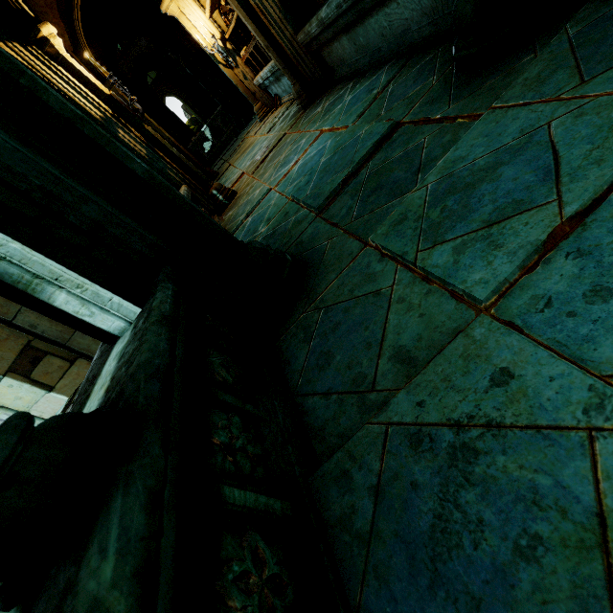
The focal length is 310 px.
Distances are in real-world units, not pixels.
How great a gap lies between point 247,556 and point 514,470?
0.75 meters

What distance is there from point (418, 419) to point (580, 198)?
965mm

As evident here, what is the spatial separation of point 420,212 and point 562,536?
4.65 ft

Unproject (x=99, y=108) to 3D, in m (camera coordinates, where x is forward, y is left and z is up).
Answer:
(4.50, 3.04, 2.90)

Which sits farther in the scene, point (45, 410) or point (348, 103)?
point (45, 410)

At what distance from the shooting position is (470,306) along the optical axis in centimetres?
119

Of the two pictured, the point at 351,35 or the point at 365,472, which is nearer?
the point at 365,472

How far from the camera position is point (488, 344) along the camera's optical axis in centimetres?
103

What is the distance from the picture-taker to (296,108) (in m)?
6.11

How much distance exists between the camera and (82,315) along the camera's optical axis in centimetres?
138

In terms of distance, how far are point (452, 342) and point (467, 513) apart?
53 cm

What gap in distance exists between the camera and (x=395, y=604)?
83 cm

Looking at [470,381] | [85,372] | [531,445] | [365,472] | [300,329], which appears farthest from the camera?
[85,372]

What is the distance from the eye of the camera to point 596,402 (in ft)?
2.52

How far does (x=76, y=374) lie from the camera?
6172 mm

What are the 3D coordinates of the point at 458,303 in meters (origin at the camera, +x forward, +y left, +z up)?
(1.24, -0.61, 0.01)

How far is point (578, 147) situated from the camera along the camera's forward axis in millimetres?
1200

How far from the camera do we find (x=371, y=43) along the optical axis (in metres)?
3.85

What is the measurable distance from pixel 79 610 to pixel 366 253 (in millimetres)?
1752

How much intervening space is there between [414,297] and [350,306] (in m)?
0.39

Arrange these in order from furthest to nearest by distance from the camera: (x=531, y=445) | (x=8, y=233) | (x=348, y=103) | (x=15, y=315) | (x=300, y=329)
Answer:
(x=15, y=315), (x=348, y=103), (x=300, y=329), (x=8, y=233), (x=531, y=445)

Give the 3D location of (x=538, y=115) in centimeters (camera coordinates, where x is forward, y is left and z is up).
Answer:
(144, -109, 90)

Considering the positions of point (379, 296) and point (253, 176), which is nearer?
point (379, 296)
